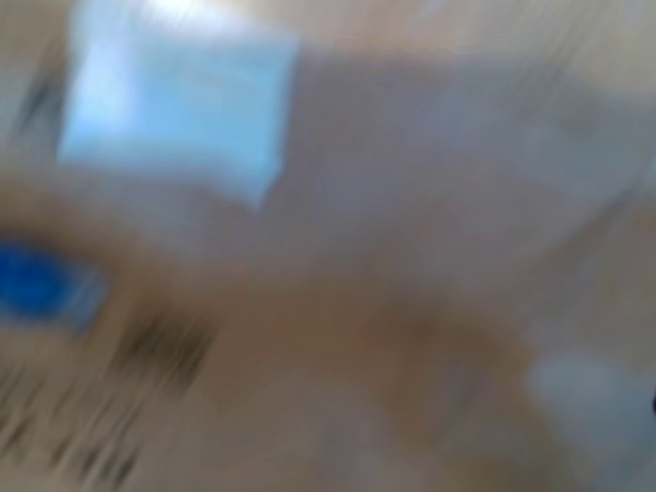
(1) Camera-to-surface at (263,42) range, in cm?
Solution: That's 28.0 cm.
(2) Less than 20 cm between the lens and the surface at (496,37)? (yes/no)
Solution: No.
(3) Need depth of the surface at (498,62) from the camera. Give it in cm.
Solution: It's about 29.0 cm away.
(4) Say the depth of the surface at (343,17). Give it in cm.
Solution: I'd say 28.1 cm.
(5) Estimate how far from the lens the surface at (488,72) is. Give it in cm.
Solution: Approximately 29.1 cm.
